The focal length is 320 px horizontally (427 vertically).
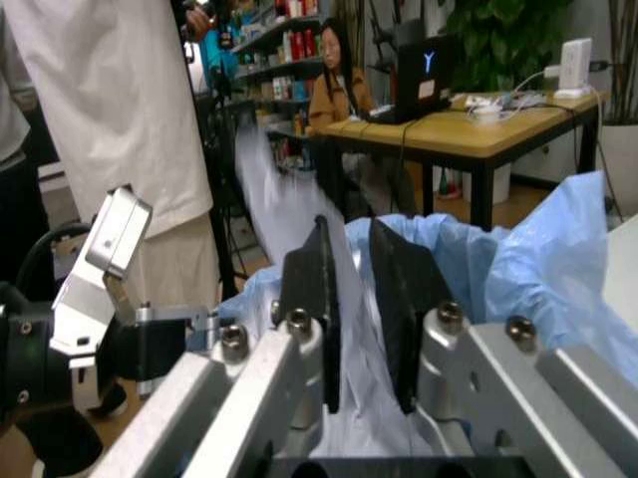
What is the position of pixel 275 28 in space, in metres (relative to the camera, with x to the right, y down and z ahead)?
(-0.335, -1.322, 2.623)

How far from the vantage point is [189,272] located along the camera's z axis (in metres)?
0.728

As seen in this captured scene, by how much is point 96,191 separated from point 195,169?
19.6 cm

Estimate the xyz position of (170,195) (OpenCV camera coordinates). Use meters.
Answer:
(-0.306, -0.076, 0.675)

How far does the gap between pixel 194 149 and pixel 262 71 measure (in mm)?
2682

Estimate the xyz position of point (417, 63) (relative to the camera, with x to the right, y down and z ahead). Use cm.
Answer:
(44.3, -59.6, 141.2)

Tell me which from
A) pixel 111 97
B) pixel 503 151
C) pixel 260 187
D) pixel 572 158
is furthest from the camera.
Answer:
pixel 572 158

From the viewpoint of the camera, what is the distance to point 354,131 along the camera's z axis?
1.570 metres

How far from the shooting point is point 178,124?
0.670m

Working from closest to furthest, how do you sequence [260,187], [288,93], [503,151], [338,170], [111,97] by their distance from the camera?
[260,187], [111,97], [503,151], [338,170], [288,93]

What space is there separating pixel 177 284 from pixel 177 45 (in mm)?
385

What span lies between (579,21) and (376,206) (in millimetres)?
1693

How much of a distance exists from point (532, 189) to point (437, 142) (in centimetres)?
192.8

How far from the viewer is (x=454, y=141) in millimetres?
1097

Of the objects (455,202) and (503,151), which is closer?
(503,151)

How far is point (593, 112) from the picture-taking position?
1257 mm

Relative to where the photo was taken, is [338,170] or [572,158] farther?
[572,158]

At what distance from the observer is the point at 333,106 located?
207.8cm

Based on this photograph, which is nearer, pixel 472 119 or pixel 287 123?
pixel 472 119

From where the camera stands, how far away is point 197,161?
704 mm

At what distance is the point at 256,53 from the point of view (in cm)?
341.9

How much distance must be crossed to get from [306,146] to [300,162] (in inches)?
7.67

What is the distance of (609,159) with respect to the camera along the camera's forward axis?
1.764 m
